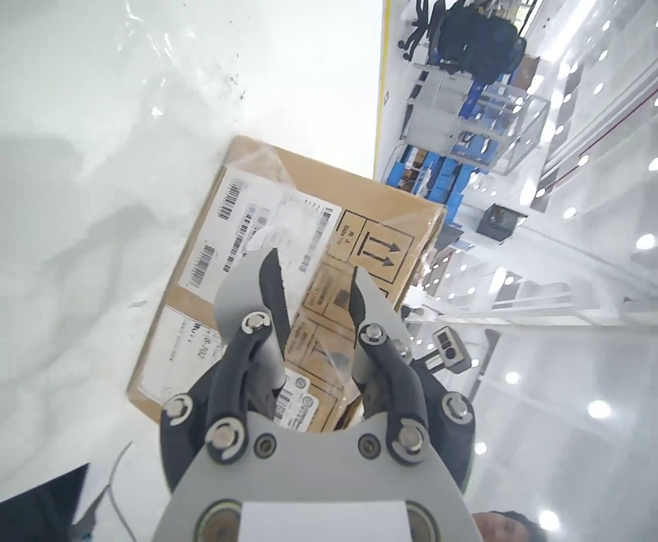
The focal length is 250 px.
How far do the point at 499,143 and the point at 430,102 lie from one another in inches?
56.07

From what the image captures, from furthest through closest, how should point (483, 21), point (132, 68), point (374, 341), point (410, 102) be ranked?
point (410, 102), point (483, 21), point (132, 68), point (374, 341)

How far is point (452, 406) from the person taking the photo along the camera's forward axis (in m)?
0.07

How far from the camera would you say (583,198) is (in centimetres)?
411.9

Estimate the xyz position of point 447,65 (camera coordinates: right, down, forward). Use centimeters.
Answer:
(131.0, -216.6, 239.0)

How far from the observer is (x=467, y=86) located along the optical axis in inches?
113.96

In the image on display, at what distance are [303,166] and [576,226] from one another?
6160 mm

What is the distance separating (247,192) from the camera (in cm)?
17.9

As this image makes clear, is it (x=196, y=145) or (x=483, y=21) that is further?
(x=483, y=21)

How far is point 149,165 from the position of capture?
139mm

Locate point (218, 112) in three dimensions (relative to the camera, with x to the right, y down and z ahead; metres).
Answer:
(-0.071, -0.112, 0.164)

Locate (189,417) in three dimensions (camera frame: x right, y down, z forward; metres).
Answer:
(-0.036, 0.039, 0.065)

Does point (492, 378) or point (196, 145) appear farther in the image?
point (492, 378)

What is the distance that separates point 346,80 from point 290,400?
1.218 feet

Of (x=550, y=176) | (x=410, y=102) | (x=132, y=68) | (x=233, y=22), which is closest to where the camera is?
(x=132, y=68)

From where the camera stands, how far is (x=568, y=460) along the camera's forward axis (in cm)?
330.5

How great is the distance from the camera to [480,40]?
194.8 cm

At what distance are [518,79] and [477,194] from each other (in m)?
2.01

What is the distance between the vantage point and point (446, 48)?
2164mm

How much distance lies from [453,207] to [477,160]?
2.918ft

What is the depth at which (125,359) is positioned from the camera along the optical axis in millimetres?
182

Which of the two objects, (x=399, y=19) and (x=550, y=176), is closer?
(x=399, y=19)

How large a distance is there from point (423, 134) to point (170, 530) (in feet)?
16.65
